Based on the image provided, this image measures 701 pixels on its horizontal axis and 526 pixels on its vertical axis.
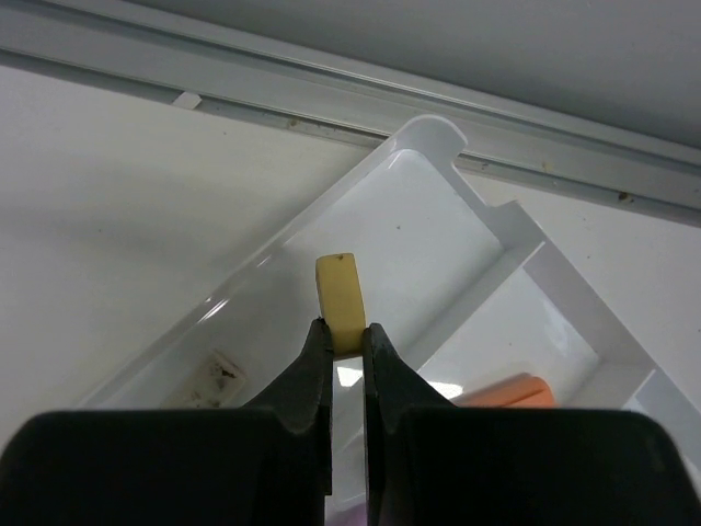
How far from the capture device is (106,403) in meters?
0.180

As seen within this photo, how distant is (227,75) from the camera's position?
21.4 cm

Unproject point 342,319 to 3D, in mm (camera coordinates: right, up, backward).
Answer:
(-5, -16, -136)

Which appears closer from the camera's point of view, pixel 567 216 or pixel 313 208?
pixel 313 208

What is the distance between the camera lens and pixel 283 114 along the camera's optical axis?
8.52 inches

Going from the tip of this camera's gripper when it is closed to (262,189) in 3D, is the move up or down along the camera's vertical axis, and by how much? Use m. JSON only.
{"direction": "up", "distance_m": 0.059}

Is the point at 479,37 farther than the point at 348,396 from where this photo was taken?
Yes

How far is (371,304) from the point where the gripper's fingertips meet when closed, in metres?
0.059

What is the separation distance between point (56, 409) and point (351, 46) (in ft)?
0.752

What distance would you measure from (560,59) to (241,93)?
167 millimetres

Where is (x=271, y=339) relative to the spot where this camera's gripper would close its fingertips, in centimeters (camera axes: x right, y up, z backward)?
(-3.7, -1.1, -4.7)

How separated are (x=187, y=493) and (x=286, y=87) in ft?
0.720

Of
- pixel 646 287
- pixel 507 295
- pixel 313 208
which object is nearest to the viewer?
pixel 313 208

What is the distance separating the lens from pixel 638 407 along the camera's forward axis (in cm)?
22.5

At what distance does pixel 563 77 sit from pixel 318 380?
0.753 feet

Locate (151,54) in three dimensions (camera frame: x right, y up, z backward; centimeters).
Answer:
(-10.1, 10.5, -20.9)

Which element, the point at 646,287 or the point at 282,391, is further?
the point at 646,287

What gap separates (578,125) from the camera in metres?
0.251

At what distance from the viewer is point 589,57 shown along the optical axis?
8.72 inches

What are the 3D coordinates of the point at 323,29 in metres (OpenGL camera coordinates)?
(-0.019, 0.128, -0.228)

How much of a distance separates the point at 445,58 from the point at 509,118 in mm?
49

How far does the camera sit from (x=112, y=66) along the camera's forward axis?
0.204 meters

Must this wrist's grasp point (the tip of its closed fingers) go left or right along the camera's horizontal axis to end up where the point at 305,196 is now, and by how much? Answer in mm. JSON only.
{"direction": "left", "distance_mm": 23}

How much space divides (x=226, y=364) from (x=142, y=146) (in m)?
0.107

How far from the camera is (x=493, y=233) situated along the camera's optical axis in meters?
0.221

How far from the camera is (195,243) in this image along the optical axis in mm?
196

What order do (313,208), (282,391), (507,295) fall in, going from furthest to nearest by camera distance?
(507,295) → (313,208) → (282,391)
